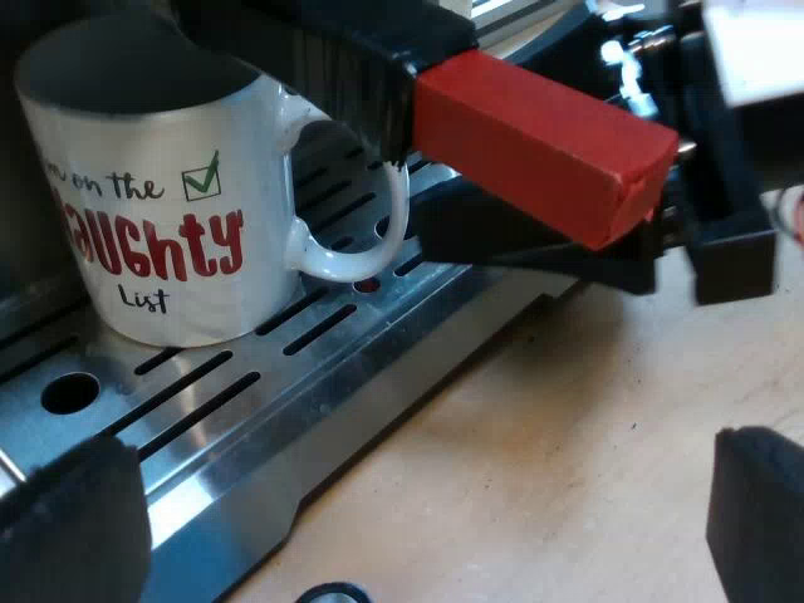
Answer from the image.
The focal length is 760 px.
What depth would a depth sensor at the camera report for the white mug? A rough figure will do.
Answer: 9 inches
